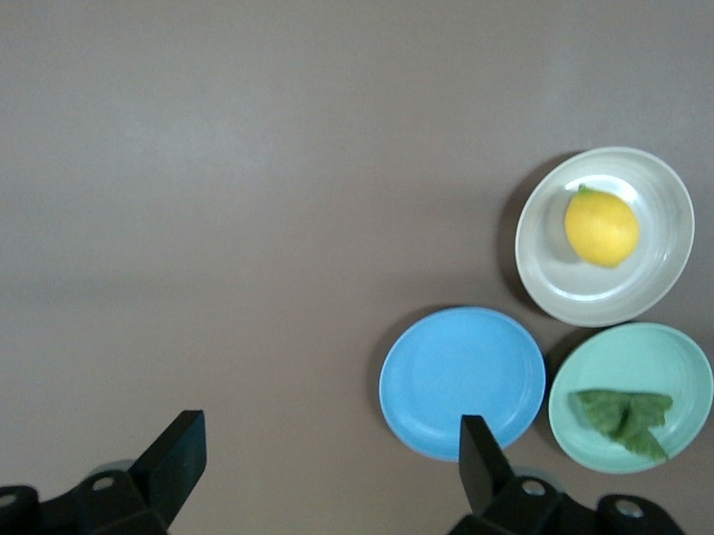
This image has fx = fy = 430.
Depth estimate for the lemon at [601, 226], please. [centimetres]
43.0

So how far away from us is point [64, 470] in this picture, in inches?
22.1

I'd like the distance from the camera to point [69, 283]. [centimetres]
50.5

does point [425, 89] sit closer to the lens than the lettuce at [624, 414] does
yep

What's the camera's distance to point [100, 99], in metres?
0.460

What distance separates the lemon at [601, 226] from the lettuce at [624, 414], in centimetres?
25.9

